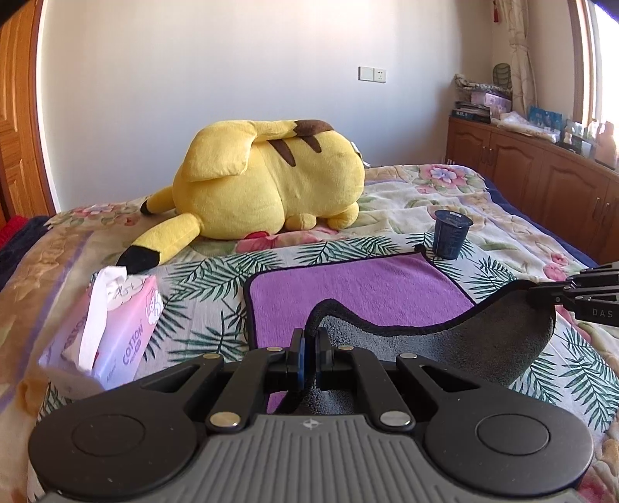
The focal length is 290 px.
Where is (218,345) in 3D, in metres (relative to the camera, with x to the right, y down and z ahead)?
(-0.098, 0.080, 0.279)

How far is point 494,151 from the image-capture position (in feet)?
4.09

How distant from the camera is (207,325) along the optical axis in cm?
30.3

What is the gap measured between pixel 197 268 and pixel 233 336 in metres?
0.16

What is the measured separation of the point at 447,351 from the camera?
20.1 cm

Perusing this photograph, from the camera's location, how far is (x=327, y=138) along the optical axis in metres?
0.52

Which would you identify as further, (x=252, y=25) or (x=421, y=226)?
(x=252, y=25)

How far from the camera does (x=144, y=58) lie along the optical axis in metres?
0.95

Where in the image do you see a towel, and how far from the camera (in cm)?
(348, 286), 36.4 cm

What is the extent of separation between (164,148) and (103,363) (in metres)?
1.41

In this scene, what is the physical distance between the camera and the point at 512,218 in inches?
25.87

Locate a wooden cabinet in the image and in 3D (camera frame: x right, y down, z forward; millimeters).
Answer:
(542, 170), at (1079, -457, 973)

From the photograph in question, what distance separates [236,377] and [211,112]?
148.7cm

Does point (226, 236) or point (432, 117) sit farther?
point (432, 117)

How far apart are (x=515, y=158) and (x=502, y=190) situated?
20.0 centimetres

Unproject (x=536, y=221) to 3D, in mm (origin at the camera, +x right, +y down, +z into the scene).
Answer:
(1089, -227, 1080)

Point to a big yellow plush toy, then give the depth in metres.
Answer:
[267,182], 0.494 metres

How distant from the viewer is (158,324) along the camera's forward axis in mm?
298

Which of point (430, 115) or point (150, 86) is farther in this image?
point (430, 115)

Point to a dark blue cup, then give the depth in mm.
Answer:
(451, 234), 413 mm

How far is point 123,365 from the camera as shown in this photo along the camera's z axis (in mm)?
209

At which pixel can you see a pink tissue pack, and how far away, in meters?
(112, 329), 0.213 meters
